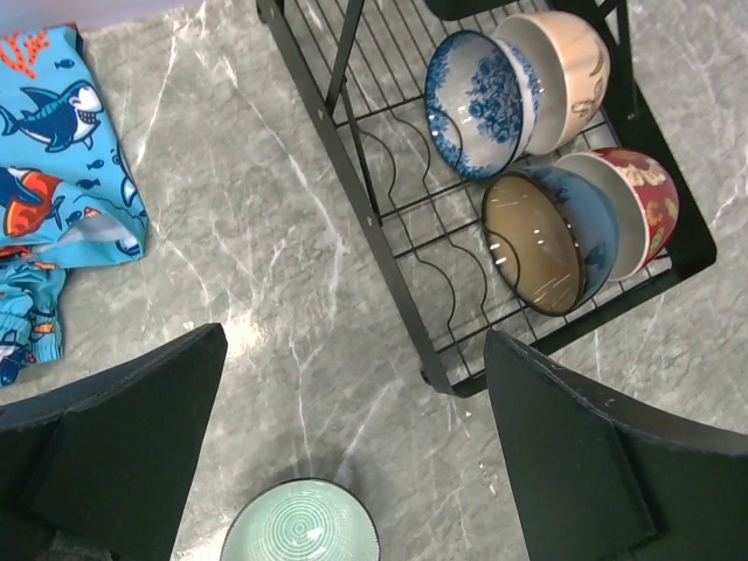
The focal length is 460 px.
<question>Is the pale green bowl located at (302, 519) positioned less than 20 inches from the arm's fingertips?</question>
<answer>Yep</answer>
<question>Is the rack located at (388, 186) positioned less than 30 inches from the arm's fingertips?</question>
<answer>Yep</answer>
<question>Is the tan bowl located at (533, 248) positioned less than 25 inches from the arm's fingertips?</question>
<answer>Yep</answer>
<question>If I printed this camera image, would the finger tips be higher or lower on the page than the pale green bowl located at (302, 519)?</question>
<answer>Higher</answer>
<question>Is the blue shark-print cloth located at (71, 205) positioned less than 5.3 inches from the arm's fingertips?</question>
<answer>Nope</answer>
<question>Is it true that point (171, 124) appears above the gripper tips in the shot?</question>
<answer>Yep</answer>
